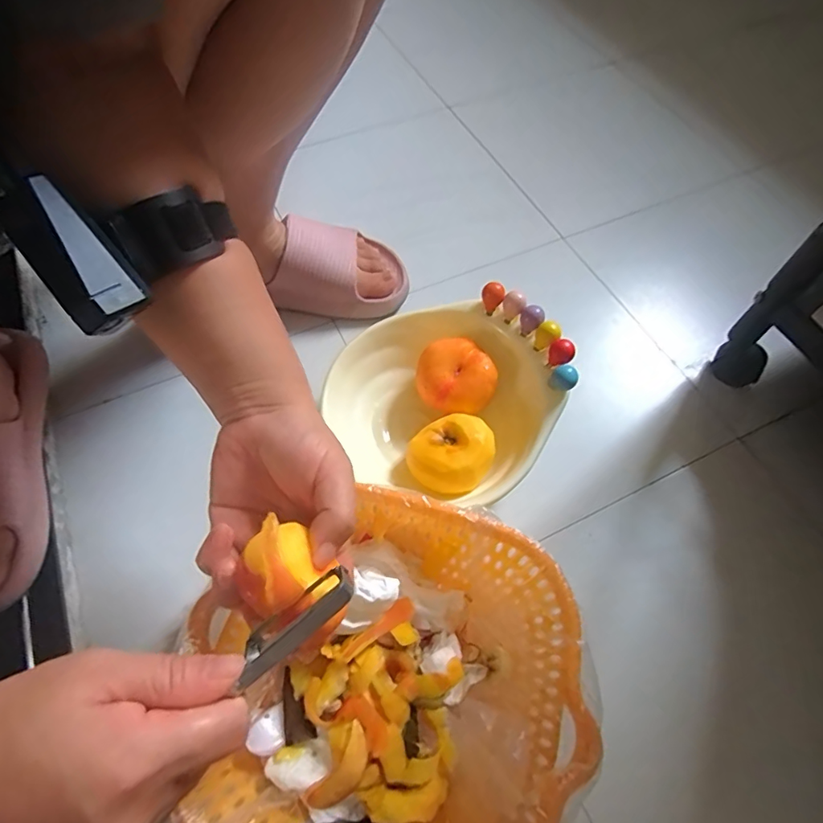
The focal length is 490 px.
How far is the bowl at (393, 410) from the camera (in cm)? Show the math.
Edges: (320, 402), (567, 402)
Physical size ≈ 21.7 cm
Size in pixels = 567 − 320 = 247 px
Distance = focal length × physical size / size in pixels = 490 × 21.7 / 247 = 43.0 cm
